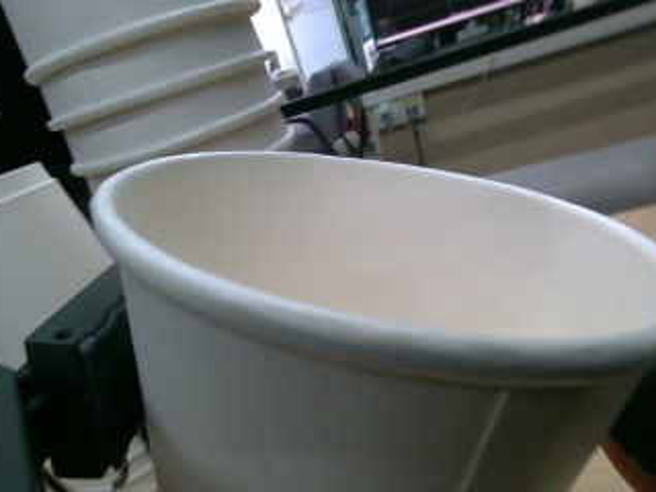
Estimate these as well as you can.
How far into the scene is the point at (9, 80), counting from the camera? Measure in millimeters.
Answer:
1212mm
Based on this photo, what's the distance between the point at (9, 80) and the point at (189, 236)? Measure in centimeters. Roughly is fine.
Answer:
149cm
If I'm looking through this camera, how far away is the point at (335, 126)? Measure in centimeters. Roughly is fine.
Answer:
360cm
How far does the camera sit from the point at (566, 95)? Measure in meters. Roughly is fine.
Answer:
1.46m
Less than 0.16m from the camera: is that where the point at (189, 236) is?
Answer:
Yep
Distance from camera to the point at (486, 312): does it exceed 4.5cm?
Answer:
Yep
